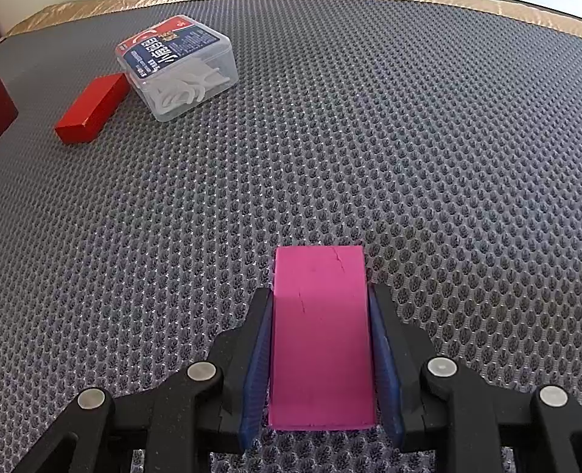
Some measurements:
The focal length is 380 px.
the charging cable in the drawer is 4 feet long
Question: camera to the pink block at (320, 339) distance pls
Use millimetres. Format: JSON
Answer: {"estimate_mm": 105}

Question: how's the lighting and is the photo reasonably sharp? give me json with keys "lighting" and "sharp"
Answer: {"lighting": "bright and fairly even", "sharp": true}

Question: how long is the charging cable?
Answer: 4 feet

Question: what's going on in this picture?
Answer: a black gripper has its two fingers on either side of a pink block on a dark textured surface, with a small red block and a clear plastic box of white items farther back.

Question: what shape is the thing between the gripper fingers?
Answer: it's a rectangular block.

